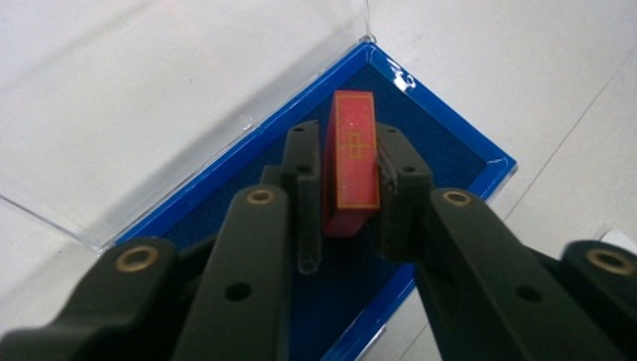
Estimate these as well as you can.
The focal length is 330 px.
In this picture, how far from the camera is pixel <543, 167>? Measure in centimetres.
~14.9 cm.
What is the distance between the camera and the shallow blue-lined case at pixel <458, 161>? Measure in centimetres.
~13.0 cm.
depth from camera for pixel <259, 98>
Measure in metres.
~0.150 m.
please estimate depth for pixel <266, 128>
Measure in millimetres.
~125 mm.
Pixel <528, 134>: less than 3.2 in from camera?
No.
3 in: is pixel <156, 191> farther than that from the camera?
Yes.
